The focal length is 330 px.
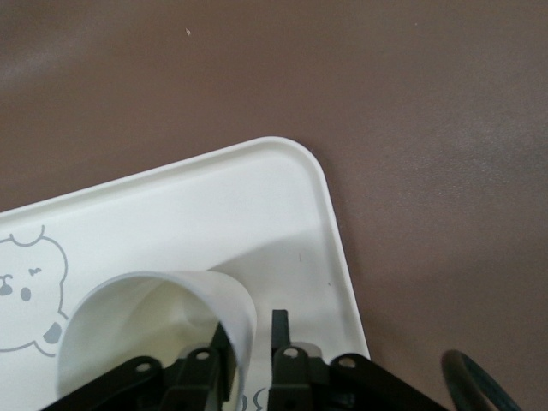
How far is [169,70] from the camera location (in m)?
0.223

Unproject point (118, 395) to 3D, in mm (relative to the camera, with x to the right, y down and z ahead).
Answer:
(-46, 55, 96)

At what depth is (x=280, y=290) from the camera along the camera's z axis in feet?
0.661

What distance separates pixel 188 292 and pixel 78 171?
0.388 ft

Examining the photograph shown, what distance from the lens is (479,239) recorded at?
187mm

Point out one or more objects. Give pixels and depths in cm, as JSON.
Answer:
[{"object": "cup", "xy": [145, 318], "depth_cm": 18.5}]

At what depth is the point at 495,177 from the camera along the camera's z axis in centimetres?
18.7

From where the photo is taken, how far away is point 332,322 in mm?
196

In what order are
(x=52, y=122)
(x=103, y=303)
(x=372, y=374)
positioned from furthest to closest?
(x=52, y=122) → (x=103, y=303) → (x=372, y=374)

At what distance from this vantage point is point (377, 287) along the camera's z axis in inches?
7.66

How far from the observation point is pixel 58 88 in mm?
237

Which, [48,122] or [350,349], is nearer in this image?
[350,349]

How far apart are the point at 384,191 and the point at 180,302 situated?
0.463ft

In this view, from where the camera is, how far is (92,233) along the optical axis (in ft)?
0.737

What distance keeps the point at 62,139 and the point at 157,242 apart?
10.5 cm

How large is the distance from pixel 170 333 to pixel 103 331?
0.152 ft

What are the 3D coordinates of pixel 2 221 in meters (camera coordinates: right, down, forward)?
(-0.195, 0.010, 0.233)

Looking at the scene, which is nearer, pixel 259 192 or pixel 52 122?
pixel 259 192
